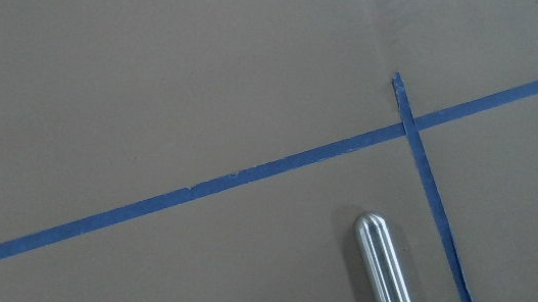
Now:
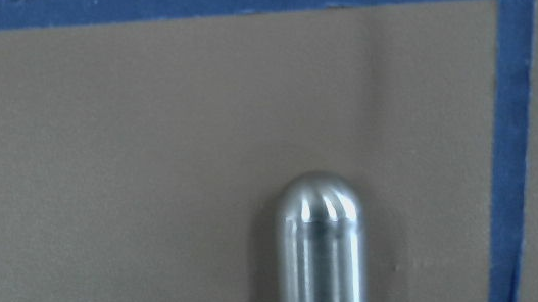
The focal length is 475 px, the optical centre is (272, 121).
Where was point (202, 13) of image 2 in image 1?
[305, 164]
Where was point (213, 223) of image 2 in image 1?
[327, 249]
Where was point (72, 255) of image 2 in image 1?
[271, 280]
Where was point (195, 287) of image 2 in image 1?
[326, 281]
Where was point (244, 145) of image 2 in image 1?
[332, 211]
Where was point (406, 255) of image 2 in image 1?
[407, 242]
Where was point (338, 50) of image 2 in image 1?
[357, 165]
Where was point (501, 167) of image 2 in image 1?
[430, 195]
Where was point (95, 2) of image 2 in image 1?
[264, 169]
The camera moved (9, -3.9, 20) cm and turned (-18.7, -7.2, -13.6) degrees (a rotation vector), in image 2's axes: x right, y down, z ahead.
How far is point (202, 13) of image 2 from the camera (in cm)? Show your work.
Match in image 1: (305, 164)
Lens distortion: small
Without the rotation = (305, 164) rotated by (18.7, 7.2, 13.6) degrees = (375, 22)
Shift in x = 375 - 202 = 173 px
Pixels from centre = 375 - 272 = 103 px
Depth = (focal length × move right - pixels from centre × move ahead) / shift = (475 × 9 - 103 × 20) / 173 = (4275 - 2060) / 173 = 2215 / 173 = 12.8 cm
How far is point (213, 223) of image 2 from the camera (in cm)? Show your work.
Match in image 1: (327, 249)
Lens distortion: small
Without the rotation = (327, 249) rotated by (18.7, 7.2, 13.6) degrees = (372, 109)
Shift in x = 372 - 213 = 159 px
Pixels from centre = 372 - 272 = 100 px
Depth = (focal length × move right - pixels from centre × move ahead) / shift = (475 × 9 - 100 × 20) / 159 = (4275 - 2000) / 159 = 2275 / 159 = 14.3 cm
